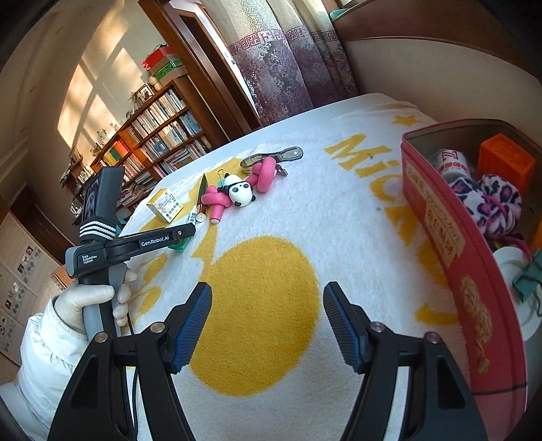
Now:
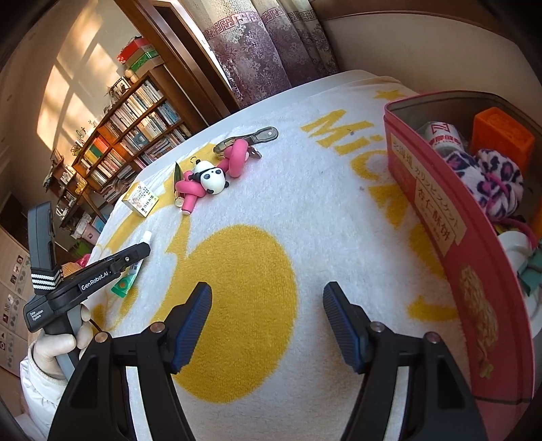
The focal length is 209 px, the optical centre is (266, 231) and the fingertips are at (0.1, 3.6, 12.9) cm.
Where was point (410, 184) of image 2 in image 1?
[421, 205]
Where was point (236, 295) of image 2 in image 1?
[262, 299]
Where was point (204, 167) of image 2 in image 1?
[233, 180]
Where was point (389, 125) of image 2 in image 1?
[405, 152]
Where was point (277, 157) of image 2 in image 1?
[302, 176]
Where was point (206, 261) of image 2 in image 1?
[233, 267]
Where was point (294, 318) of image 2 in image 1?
[316, 320]
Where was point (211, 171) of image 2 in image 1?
[240, 185]
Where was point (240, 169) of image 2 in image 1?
[268, 185]
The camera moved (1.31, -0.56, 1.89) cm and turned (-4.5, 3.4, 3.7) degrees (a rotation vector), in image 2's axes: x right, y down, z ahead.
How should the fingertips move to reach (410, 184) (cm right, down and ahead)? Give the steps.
Match in image 1: (421, 205)
Lens distortion: too large to triangulate
Depth ≈ 11.9 cm
Right of the camera ≈ 10.2 cm
Down from the camera ≈ -3.4 cm
From the fingertips = (right, down, depth) - fingertips = (10.2, -3.4, 11.9) - (0.1, 3.6, 12.9) = (10.1, -7.0, -1.0) cm
If I closed now, would that point be between the fingertips? no
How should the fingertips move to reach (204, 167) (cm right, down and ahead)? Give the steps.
Match in image 1: (233, 180)
Lens distortion: too large to triangulate
Depth ≈ 24.6 cm
Right of the camera ≈ -7.8 cm
Down from the camera ≈ -8.1 cm
From the fingertips = (right, down, depth) - fingertips = (-7.8, -8.1, 24.6) - (0.1, 3.6, 12.9) = (-7.9, -11.7, 11.7) cm
If I closed now, would that point be between the fingertips? no
